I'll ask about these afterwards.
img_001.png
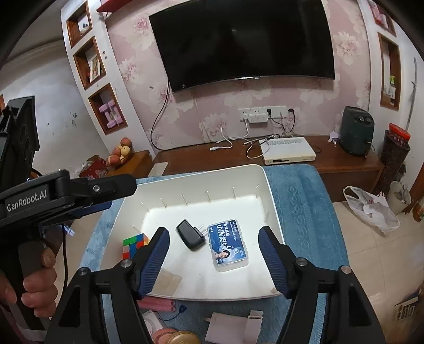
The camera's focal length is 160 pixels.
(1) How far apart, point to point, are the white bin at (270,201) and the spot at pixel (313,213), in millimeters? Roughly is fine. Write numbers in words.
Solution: One hundred twenty-five millimetres
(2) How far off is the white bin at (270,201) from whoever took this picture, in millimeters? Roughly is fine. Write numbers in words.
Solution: Two hundred sixty-four millimetres
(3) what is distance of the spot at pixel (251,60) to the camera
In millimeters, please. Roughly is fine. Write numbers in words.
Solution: Seven hundred nineteen millimetres
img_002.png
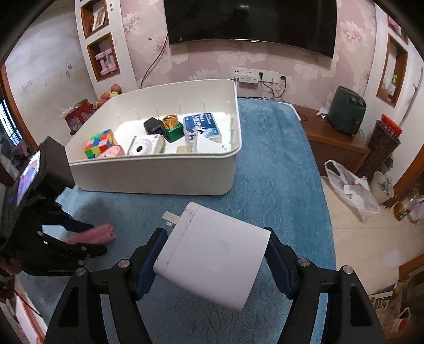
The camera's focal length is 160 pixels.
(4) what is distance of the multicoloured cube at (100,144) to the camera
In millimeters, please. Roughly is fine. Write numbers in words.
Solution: Two hundred thirty-four millimetres
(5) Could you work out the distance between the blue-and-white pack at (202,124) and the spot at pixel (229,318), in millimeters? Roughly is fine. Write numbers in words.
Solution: Two hundred eighty-four millimetres
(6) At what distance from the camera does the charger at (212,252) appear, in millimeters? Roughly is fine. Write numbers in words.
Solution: Eighty-three millimetres
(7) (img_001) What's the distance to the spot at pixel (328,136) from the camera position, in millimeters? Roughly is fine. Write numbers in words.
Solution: Nine hundred eighty-nine millimetres
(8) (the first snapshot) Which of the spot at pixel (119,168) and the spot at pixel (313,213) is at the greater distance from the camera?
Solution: The spot at pixel (119,168)
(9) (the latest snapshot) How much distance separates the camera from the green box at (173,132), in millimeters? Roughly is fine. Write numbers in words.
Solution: Two hundred eighty-six millimetres
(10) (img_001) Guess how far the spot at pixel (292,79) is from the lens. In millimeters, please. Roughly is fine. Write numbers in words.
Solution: Seven hundred eighty-nine millimetres
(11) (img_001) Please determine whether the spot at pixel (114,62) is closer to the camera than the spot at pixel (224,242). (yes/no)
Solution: No
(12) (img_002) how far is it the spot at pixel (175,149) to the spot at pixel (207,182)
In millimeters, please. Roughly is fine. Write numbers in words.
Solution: One hundred twenty-five millimetres
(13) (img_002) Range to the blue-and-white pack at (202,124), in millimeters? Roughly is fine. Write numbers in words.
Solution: Two hundred sixty-nine millimetres
